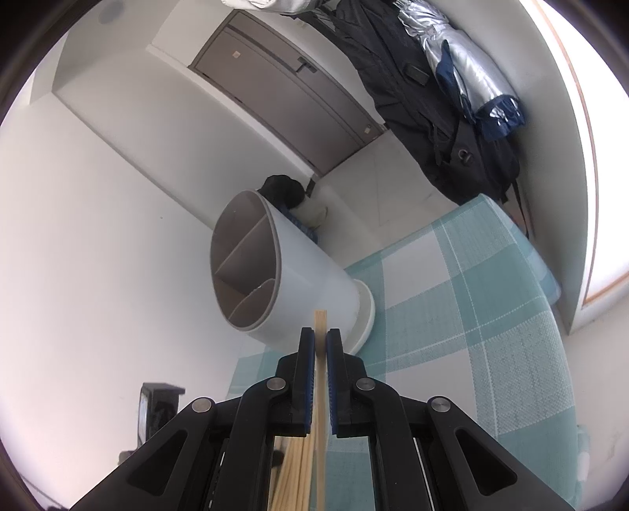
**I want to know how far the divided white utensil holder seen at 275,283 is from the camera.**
around 176 millimetres

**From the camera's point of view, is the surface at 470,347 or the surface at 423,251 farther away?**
the surface at 423,251

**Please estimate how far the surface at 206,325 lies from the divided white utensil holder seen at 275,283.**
around 1056 millimetres

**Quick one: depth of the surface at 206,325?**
around 1060 millimetres

